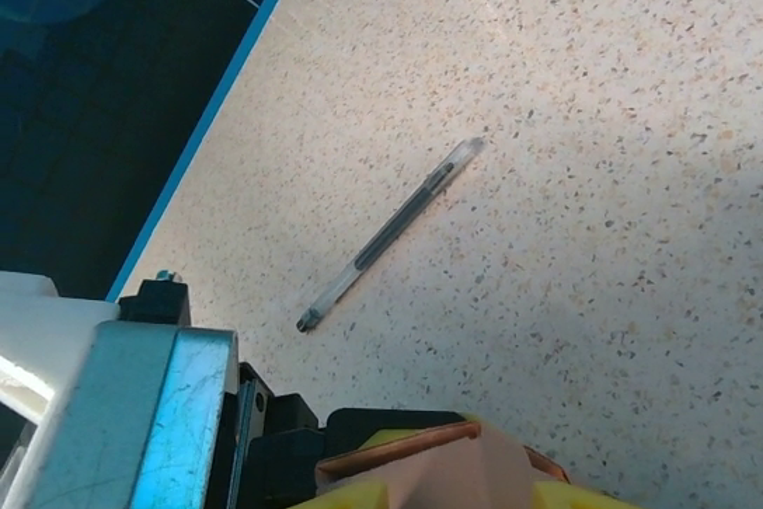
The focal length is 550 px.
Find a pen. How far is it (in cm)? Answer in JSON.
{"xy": [466, 152], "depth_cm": 27.3}
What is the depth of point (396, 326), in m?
0.274
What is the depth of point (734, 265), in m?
0.176
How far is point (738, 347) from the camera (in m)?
0.167
